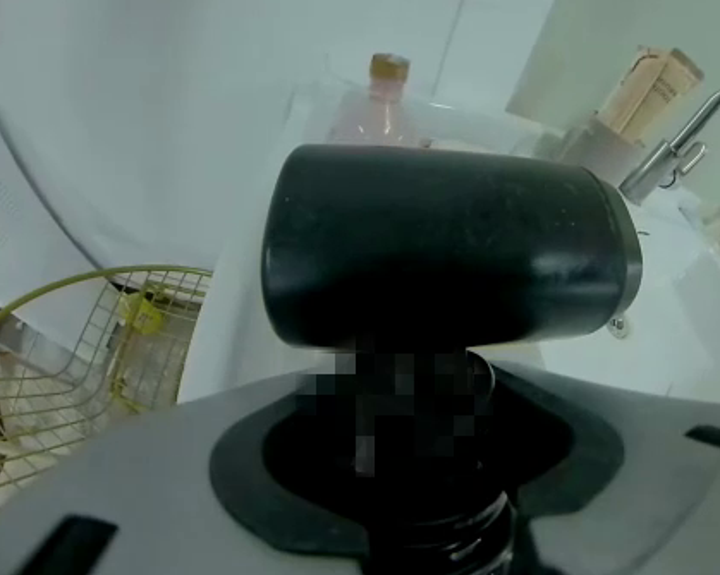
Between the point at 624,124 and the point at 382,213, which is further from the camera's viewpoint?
the point at 624,124

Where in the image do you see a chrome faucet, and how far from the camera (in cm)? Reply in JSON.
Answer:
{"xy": [655, 167], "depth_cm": 24.8}

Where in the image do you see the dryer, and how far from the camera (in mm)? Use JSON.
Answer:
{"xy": [449, 248], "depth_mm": 71}

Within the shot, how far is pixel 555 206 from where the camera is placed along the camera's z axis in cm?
6.6

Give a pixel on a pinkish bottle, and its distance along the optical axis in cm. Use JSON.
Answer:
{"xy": [385, 100], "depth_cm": 17.3}

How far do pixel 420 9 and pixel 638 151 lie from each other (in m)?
0.279

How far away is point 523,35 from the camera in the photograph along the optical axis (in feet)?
0.509

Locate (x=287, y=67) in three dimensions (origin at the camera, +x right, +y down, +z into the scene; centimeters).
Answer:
(-9.6, -24.4, 23.5)

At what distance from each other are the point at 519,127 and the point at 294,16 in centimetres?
27.8

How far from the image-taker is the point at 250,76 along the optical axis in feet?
0.809

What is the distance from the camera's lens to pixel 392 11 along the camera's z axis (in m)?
0.168

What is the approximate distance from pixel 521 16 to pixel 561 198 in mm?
268

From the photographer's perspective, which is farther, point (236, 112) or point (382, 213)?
point (236, 112)

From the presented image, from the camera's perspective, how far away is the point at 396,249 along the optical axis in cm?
7.4

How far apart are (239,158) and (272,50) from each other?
0.168 meters

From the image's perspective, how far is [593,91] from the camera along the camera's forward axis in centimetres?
24.6

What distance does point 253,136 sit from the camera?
31.8 centimetres

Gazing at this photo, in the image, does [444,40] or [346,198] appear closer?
[346,198]

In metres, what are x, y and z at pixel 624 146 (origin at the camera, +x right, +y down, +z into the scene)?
(0.261, -0.132, 0.149)

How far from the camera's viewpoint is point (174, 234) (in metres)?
0.508
